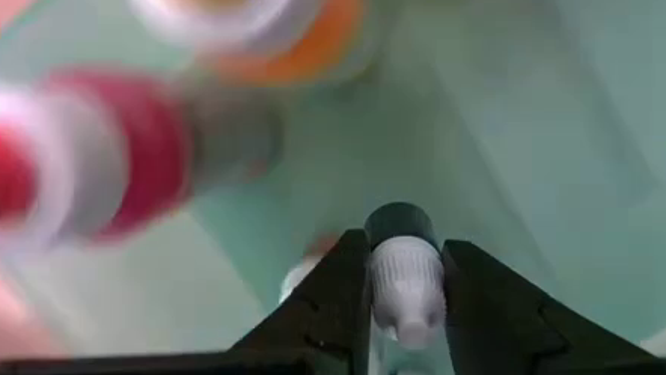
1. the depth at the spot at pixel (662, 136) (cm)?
14.7 centimetres.
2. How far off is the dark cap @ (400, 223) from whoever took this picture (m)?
0.109 metres.
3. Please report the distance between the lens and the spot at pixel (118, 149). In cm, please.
8.5 centimetres.
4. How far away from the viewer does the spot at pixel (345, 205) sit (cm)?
16.9 centimetres.
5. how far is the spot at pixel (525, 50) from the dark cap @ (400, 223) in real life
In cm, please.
8.1 centimetres.
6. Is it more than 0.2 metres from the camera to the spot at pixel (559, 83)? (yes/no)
No.
